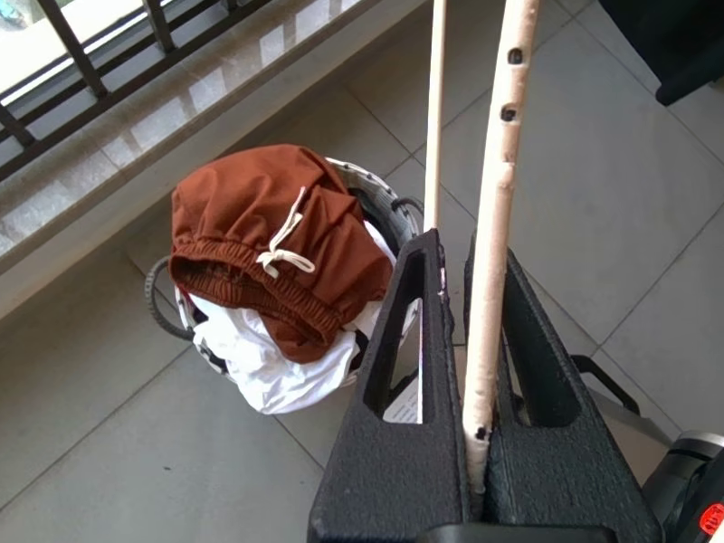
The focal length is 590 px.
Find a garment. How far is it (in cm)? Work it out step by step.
Position in the image: (278, 255)
Edge pixels: (199, 169), (348, 322)
Size in pixels = √((348 - 199)² + (322 - 169)²) = 214 px
Actual size ≈ 29.3 cm
Depth = focal length × actual size / size in pixels = 590 × 29.3 / 214 = 80.8 cm
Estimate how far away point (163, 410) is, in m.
1.130
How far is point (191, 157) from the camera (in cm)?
114.7
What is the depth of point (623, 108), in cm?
147.1
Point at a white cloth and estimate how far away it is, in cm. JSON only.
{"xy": [281, 386], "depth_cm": 83.5}
